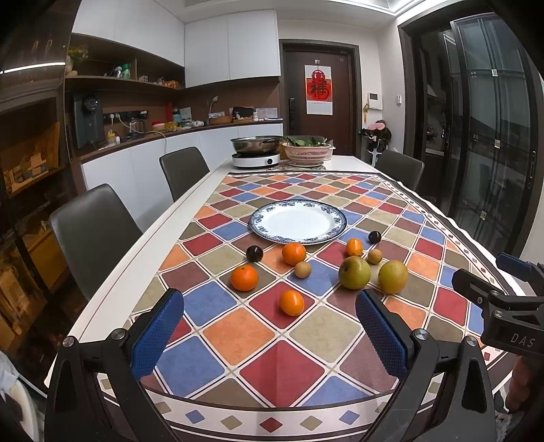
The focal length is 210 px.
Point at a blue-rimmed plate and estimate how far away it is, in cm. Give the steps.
Position in the image: (305, 221)
Edge pixels: (250, 219), (347, 224)
Apparent size = sqrt((347 - 250)**2 + (224 - 219)**2) = 97 px
Physical size ~ 21.7 cm
Depth = focal length * physical size / apparent size = 210 * 21.7 / 97 = 47.0 cm
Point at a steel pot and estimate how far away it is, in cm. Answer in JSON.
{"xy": [269, 143], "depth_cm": 91.9}
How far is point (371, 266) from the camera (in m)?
0.327
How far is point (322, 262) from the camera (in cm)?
34.8
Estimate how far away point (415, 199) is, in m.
0.605
